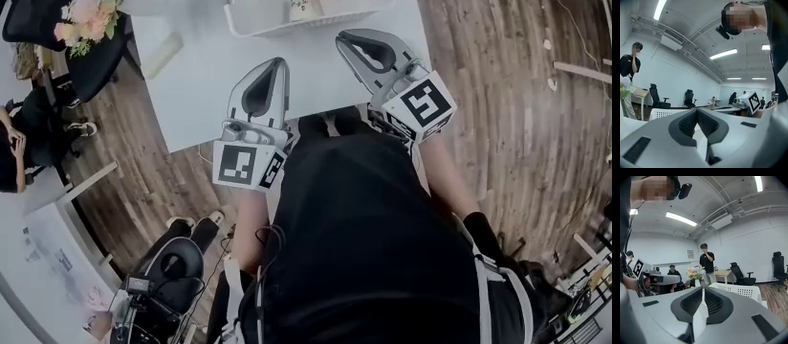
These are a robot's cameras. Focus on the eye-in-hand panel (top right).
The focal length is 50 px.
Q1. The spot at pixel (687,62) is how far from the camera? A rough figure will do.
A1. 2.7 m.

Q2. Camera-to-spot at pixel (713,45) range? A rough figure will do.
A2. 2.3 m.

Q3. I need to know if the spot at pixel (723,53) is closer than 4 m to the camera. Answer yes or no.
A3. Yes.

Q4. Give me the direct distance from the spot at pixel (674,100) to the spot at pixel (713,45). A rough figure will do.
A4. 3.6 m.

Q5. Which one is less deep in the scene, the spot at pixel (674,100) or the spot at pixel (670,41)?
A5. The spot at pixel (670,41).

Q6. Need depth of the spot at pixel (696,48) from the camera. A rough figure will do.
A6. 1.8 m.

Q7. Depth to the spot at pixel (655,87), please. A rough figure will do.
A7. 1.3 m.

